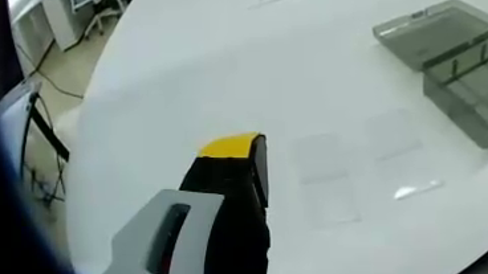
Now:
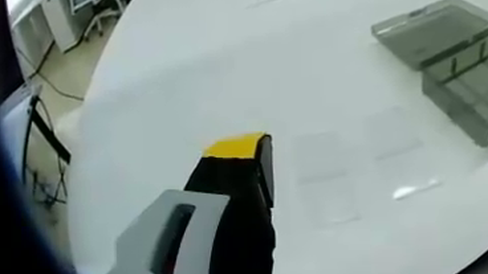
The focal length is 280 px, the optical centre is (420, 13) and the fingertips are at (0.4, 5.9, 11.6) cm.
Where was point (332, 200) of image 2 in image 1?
[331, 201]
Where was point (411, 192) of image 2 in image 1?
[412, 193]
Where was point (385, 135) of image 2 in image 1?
[390, 134]
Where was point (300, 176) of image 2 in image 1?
[300, 177]
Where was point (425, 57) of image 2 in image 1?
[426, 58]
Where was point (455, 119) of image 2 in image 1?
[456, 121]
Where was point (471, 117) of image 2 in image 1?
[472, 118]
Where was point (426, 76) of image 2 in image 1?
[427, 77]
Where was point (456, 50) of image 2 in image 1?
[457, 52]
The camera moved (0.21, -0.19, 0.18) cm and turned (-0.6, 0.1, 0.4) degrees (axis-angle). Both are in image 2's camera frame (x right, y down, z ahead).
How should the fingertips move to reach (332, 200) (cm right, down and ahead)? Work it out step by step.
Same point in image 1: (331, 201)
Lens distortion: too large to triangulate
Estimated depth ≈ 20.9 cm
Right of the camera ≈ -8.2 cm
Down from the camera ≈ 17.6 cm
From the fingertips = (right, down, depth) - fingertips = (-8.2, 17.6, 20.9) - (0.4, 5.9, 11.6) = (-8.6, 11.7, 9.3) cm
If I closed now, would that point be between the fingertips? no
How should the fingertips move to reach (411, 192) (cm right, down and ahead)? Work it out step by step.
Same point in image 1: (412, 193)
Lens distortion: too large to triangulate
Estimated depth ≈ 22.3 cm
Right of the camera ≈ -0.8 cm
Down from the camera ≈ 16.8 cm
From the fingertips = (right, down, depth) - fingertips = (-0.8, 16.8, 22.3) - (0.4, 5.9, 11.6) = (-1.2, 10.9, 10.7) cm
If I closed now, would that point be between the fingertips? no
